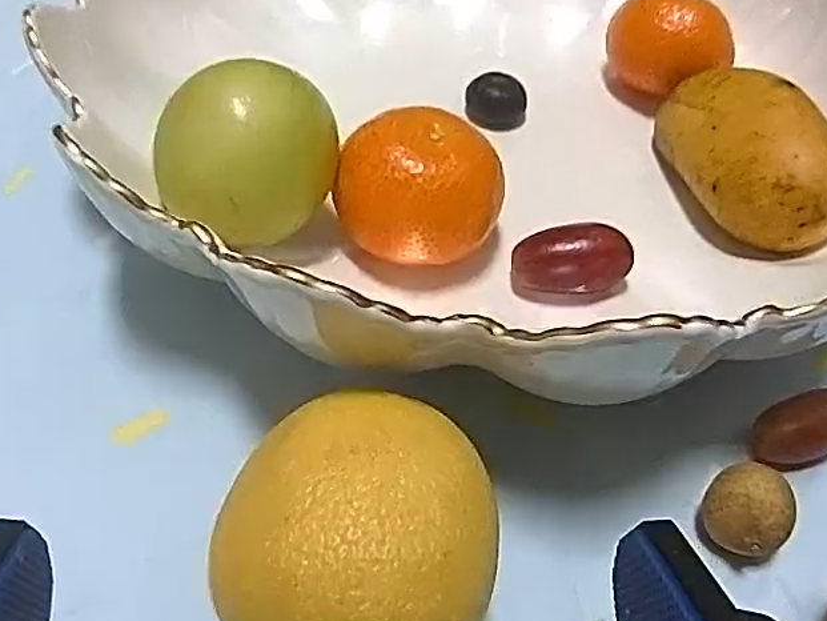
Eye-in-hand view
Operator: I need to know which of the big yellow lemon and the mandarin at (418, 181) is farther from the camera.
Robot: mandarin
Operator: Looking at the mandarin at (418, 181), how wide is it (cm)? Digits only.
Robot: 4.3
